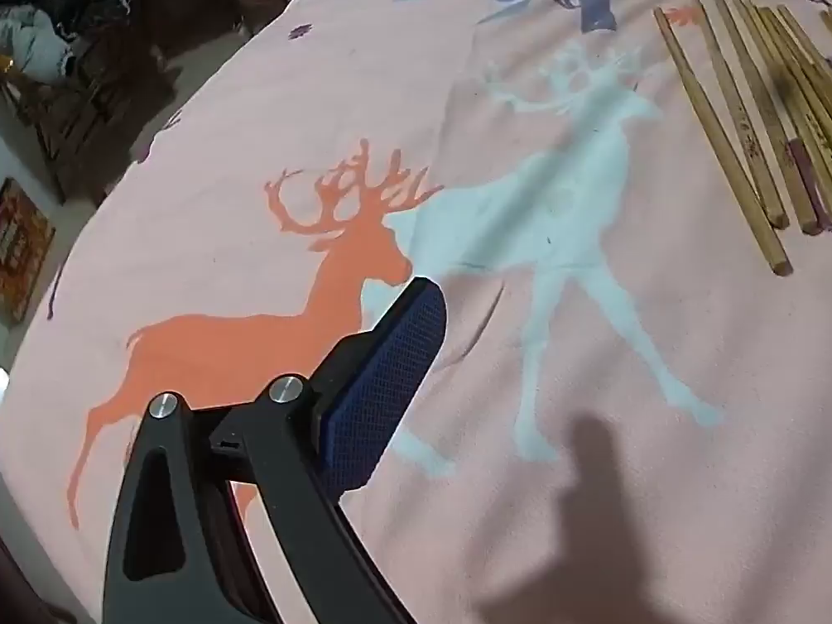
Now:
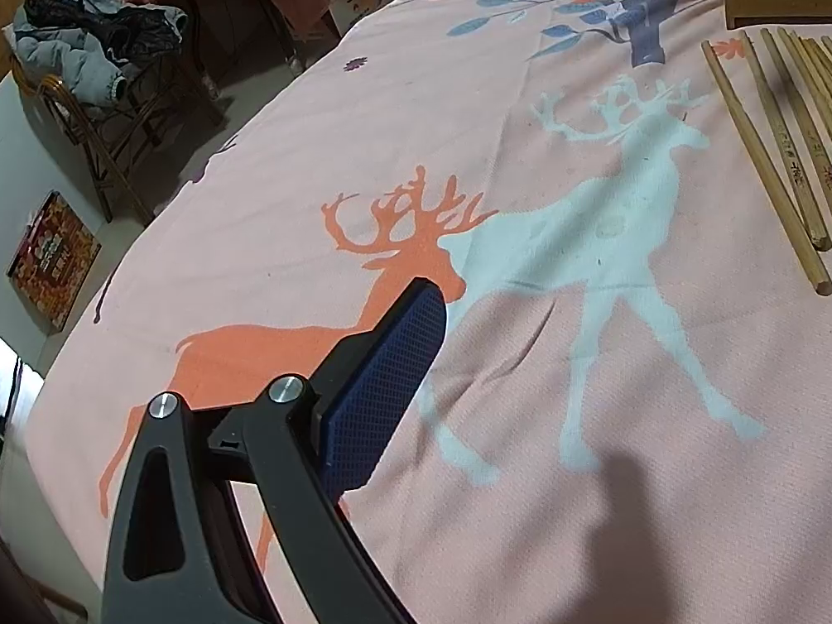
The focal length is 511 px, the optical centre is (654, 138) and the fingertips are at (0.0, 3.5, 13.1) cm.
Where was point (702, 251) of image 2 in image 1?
[654, 228]
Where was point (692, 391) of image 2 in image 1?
[648, 377]
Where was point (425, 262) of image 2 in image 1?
[370, 242]
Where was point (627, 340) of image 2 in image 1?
[579, 324]
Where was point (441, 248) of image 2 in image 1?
[386, 227]
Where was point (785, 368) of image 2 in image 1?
[743, 352]
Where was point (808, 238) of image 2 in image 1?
[764, 216]
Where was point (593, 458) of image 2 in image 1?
[550, 448]
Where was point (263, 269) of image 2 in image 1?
[210, 254]
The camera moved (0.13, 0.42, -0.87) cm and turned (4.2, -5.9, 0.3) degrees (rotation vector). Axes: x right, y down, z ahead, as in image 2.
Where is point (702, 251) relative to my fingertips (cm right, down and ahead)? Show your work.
In image 1: (654, 228)
Lens distortion: too large to triangulate
Depth ≈ 20.4 cm
Right of the camera = (x − centre x) × depth / focal length = (702 − 654) × 20.4 / 511 = 1.9 cm
Down from the camera = (y − centre y) × depth / focal length = (251 − 138) × 20.4 / 511 = 4.5 cm
From the fingertips = (right, down, depth) − fingertips = (1.9, 4.5, 20.4) − (0.0, 3.5, 13.1) = (1.9, 1.0, 7.3) cm
Would closing now pinch that exact spot? no
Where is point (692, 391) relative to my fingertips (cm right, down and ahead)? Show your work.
In image 1: (648, 377)
Lens distortion: too large to triangulate
Depth ≈ 15.4 cm
Right of the camera ≈ 1.2 cm
Down from the camera ≈ 8.4 cm
From the fingertips = (right, down, depth) − fingertips = (1.2, 8.4, 15.4) − (0.0, 3.5, 13.1) = (1.2, 4.9, 2.3) cm
Would closing now pinch that exact spot? no
